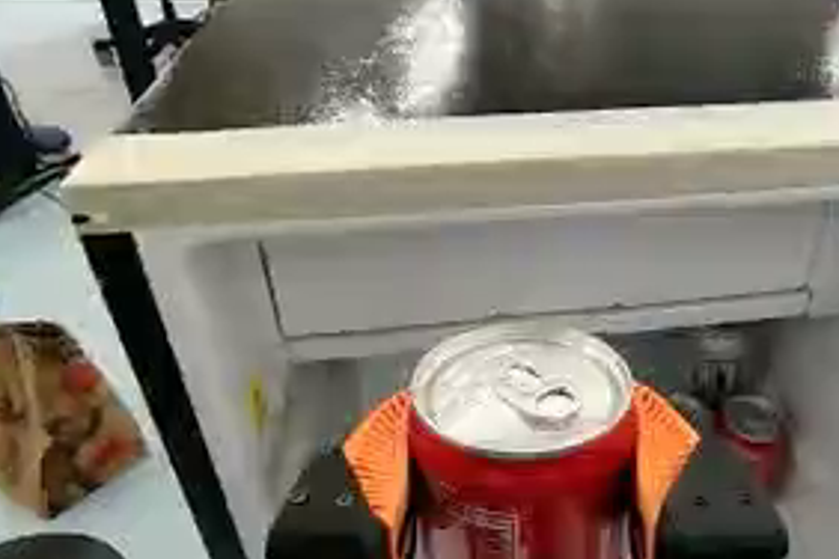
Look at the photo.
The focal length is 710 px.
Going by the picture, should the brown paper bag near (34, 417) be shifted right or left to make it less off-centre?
Right.

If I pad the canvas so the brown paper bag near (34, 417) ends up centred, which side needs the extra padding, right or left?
Left.

